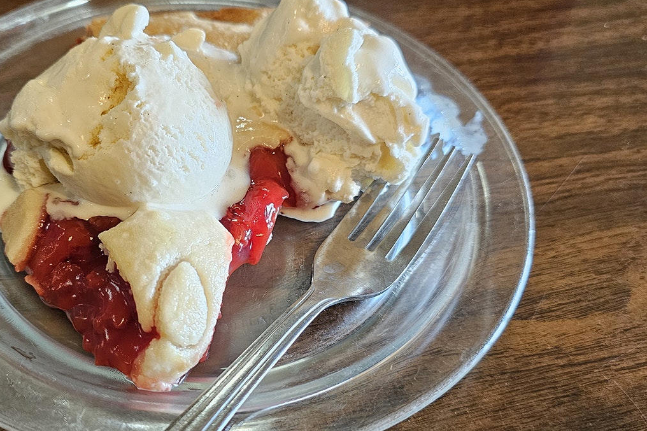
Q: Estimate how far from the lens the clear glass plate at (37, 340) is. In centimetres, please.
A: 19.8 cm.
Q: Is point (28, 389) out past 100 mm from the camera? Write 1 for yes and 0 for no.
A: 1
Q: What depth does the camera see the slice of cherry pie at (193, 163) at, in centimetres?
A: 21.3 cm.
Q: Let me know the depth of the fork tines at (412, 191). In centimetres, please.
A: 24.3 cm.
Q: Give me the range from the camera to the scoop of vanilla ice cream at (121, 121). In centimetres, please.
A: 20.2 cm.
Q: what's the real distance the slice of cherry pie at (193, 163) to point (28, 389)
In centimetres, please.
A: 7.3 cm.
